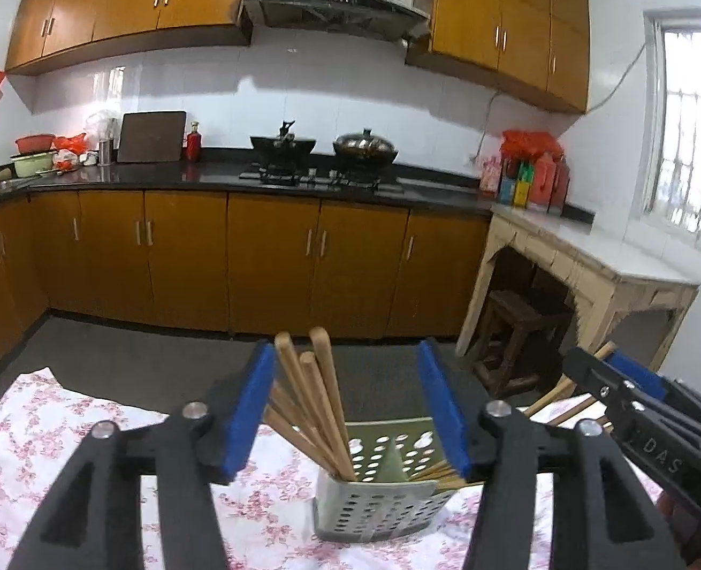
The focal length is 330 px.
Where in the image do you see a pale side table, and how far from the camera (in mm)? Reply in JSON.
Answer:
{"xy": [589, 260], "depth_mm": 795}

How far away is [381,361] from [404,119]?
1.334 metres

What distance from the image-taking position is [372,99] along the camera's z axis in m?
1.624

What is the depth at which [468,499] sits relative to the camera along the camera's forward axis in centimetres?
32.3

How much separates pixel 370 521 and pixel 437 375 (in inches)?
9.08

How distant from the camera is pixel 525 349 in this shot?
1.409 m

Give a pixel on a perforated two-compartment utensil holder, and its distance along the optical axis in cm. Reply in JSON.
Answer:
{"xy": [375, 506], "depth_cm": 22.6}

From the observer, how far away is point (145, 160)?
1484 mm

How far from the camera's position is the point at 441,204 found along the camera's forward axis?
1366mm

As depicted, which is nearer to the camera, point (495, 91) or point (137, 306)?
point (137, 306)

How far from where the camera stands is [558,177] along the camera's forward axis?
1.610 metres

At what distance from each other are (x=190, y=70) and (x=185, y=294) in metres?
1.241

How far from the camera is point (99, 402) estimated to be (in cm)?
34.6

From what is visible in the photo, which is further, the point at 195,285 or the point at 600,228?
the point at 600,228

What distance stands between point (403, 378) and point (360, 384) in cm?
20.8

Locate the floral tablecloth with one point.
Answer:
(54, 431)

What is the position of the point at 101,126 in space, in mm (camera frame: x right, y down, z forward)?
(-1455, -898, 1339)

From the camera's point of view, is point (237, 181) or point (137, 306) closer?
point (237, 181)

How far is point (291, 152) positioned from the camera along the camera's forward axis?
134.1cm

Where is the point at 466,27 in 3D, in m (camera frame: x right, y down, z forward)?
(0.584, -1.260, 1.174)
